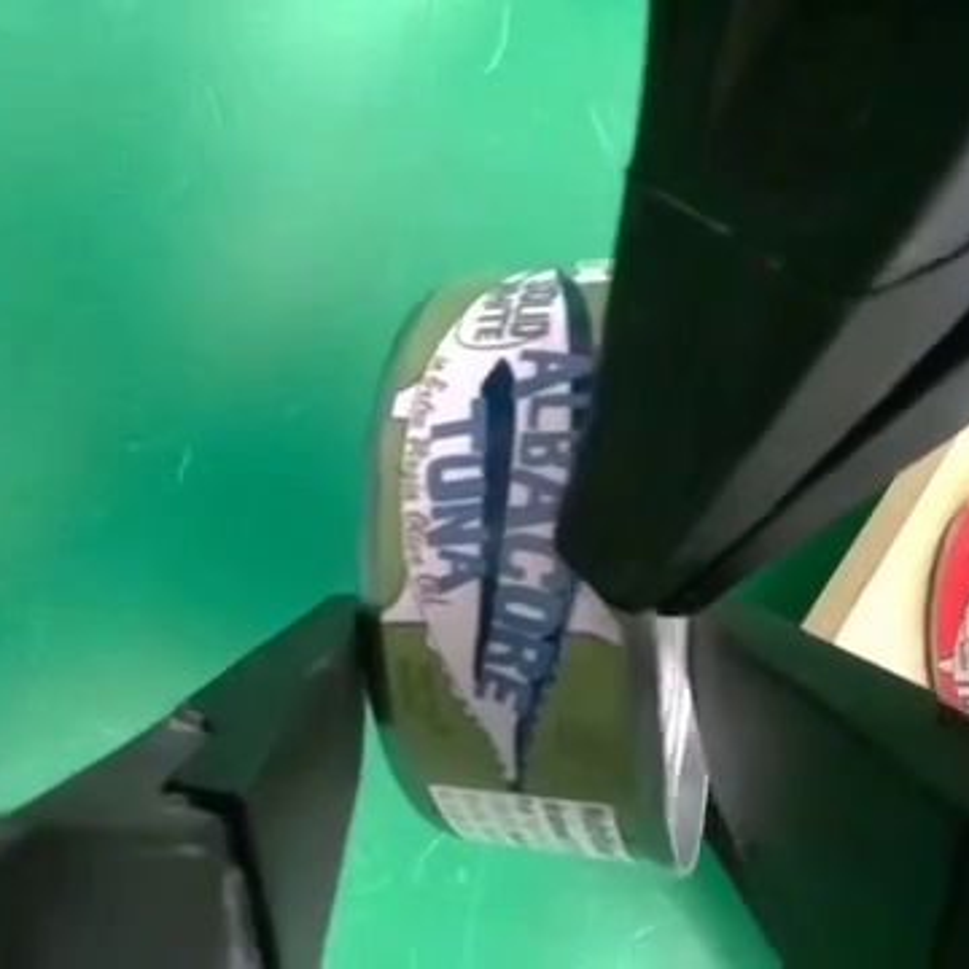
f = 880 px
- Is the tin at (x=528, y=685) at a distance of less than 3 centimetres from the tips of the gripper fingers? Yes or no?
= yes
